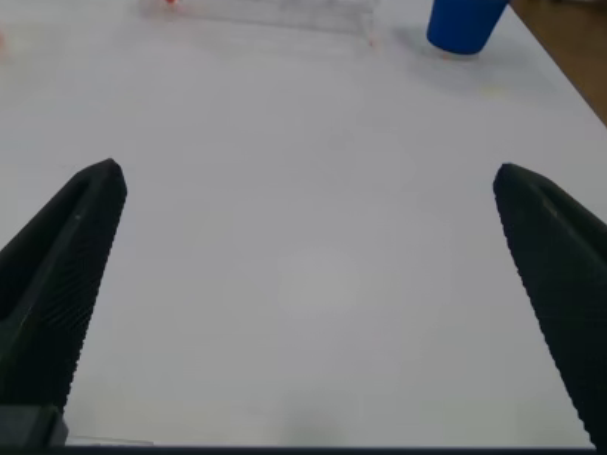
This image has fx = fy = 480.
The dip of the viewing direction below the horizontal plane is 48 deg.
